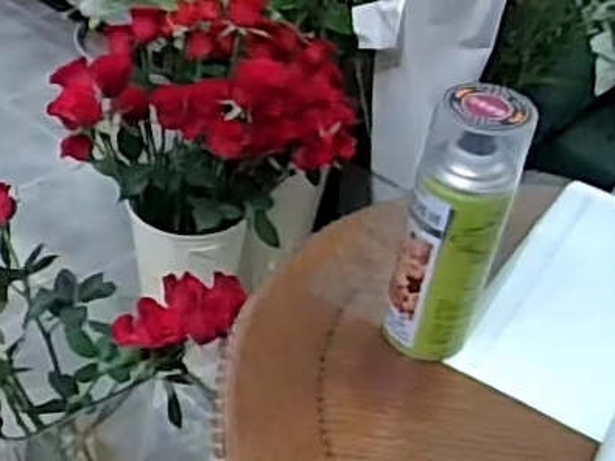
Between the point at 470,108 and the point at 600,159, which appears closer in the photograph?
the point at 470,108

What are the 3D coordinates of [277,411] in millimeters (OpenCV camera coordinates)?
(-21, 129, 627)

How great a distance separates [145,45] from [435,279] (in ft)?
2.578

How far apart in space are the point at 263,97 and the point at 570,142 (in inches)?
24.19

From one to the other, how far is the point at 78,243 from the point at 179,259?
20.14 inches

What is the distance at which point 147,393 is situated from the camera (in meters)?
1.242

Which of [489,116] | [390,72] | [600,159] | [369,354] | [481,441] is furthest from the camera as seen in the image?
[600,159]

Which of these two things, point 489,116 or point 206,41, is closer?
point 489,116

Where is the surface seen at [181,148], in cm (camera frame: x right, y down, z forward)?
(-16.5, -10.6, 115.8)

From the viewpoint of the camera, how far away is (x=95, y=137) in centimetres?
118.3

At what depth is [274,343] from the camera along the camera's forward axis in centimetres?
67.4

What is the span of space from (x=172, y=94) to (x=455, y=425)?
64.4 centimetres

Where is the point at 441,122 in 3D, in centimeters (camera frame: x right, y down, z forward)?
(8.6, -6.9, 59.7)

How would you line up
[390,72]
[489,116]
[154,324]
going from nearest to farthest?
[489,116] → [154,324] → [390,72]

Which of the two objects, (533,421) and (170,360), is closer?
(533,421)

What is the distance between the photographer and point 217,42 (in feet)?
4.117

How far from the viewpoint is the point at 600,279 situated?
34.50 inches

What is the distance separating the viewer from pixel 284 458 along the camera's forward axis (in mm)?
599

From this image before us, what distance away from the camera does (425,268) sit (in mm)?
628

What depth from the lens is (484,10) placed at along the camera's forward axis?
121.4 cm

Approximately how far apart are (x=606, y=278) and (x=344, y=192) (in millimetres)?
615

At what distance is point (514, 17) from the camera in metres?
1.333

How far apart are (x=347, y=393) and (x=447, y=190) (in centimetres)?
17.2
